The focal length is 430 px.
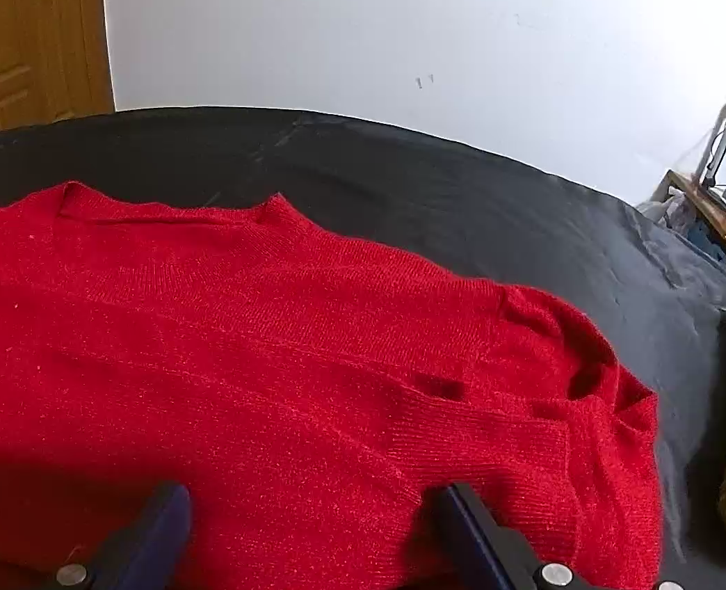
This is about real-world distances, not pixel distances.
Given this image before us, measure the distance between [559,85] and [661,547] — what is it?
57.00 inches

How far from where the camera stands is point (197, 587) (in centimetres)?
7.9

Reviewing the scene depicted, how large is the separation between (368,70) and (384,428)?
1449mm

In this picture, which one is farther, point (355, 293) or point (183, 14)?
point (183, 14)

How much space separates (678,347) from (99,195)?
35.9cm

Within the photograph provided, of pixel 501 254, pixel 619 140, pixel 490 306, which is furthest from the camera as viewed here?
pixel 619 140

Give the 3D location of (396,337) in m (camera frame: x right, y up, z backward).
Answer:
(0.012, -0.015, -0.156)

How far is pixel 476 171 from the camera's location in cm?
32.7

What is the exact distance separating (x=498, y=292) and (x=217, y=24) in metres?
1.600

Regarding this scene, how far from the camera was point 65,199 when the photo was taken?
0.221m

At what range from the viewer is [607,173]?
4.377 feet

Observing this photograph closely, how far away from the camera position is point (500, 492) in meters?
0.103

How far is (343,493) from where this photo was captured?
9.7 centimetres

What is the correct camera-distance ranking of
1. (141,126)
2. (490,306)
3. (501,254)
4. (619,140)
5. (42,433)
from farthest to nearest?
1. (619,140)
2. (141,126)
3. (501,254)
4. (490,306)
5. (42,433)

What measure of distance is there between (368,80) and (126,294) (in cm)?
139.6

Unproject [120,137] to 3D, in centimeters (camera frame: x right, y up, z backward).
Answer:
(-20.9, 15.3, -33.0)

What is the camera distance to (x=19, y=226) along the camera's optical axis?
0.654ft

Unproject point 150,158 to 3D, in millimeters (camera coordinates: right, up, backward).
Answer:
(-157, 111, -293)

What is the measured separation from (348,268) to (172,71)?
1680 mm

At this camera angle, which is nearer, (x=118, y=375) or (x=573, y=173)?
(x=118, y=375)

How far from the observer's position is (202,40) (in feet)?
4.388

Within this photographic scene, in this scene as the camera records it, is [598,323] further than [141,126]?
No

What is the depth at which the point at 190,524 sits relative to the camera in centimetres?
8.8
